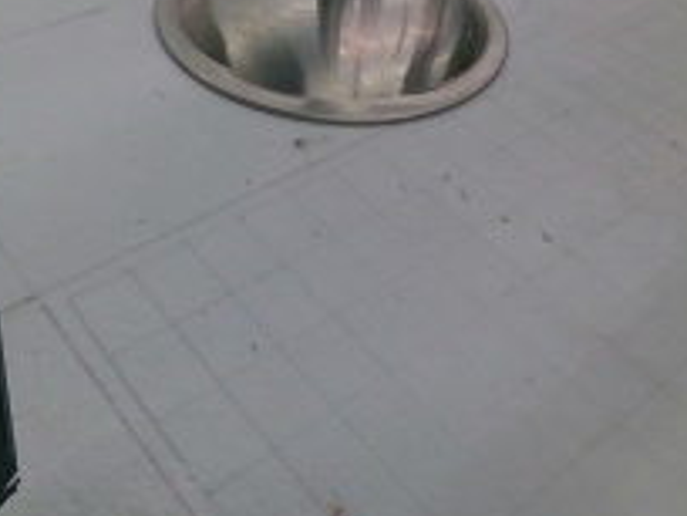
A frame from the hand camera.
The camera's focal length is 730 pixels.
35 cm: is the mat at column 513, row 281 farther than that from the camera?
no
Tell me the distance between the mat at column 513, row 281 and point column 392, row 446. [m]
0.075 m or so.
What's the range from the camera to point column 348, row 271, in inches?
About 9.0 in.
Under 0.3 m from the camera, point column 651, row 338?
yes
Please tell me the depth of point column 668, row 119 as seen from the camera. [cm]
31.3 cm from the camera.
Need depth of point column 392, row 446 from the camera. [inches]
Roughly 7.3 in.
